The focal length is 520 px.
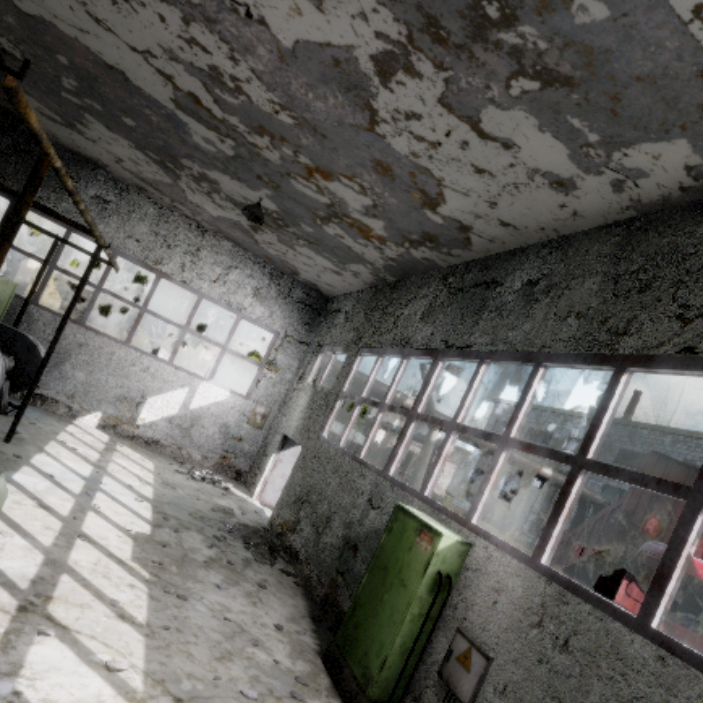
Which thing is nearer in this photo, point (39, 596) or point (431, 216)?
point (39, 596)

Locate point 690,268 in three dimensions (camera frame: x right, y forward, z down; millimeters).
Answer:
(3436, 5331, -811)

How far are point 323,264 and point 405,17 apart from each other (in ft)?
30.6

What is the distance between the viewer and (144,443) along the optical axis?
16.0 metres

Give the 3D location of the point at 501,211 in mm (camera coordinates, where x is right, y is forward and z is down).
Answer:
(2172, 7761, -1965)

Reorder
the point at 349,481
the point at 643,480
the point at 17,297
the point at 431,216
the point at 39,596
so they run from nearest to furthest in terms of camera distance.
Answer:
the point at 643,480 → the point at 39,596 → the point at 431,216 → the point at 349,481 → the point at 17,297

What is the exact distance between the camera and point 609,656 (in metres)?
4.00

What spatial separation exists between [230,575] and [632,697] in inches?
258

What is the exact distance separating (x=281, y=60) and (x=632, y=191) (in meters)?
4.48

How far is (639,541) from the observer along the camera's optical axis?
479 inches

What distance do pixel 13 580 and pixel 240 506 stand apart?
8291 mm

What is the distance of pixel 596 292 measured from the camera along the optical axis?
638cm

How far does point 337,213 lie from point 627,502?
976 cm

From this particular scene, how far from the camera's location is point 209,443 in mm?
16653

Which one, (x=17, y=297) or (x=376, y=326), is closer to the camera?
(x=376, y=326)

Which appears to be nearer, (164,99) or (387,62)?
(387,62)

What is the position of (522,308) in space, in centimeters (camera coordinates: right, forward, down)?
(248, 760, -58)

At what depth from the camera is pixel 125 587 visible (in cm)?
658

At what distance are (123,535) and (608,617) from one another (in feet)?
23.9

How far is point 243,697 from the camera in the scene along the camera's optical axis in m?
5.24

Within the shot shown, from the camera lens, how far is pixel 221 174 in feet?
38.0

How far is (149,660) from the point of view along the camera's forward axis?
17.1 ft

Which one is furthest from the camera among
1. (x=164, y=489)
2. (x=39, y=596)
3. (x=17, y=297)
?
(x=17, y=297)
